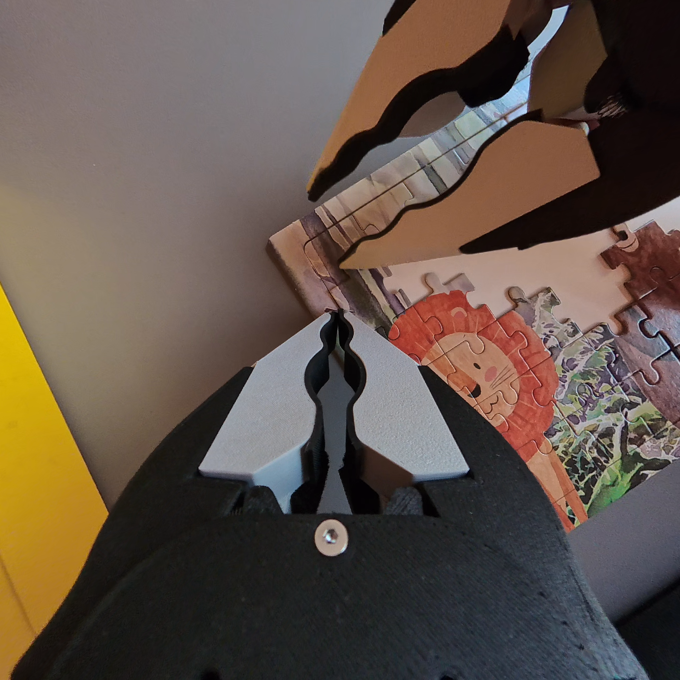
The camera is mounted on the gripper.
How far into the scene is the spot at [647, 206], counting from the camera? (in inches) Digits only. 2.9
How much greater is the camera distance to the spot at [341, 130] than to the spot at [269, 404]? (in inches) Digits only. 1.3
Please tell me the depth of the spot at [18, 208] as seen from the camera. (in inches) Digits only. 6.5
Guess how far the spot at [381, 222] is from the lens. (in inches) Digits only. 6.3
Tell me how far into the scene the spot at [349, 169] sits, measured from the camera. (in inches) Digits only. 5.2
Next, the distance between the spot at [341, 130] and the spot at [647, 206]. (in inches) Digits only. 4.0
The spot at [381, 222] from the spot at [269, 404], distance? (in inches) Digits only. 4.8
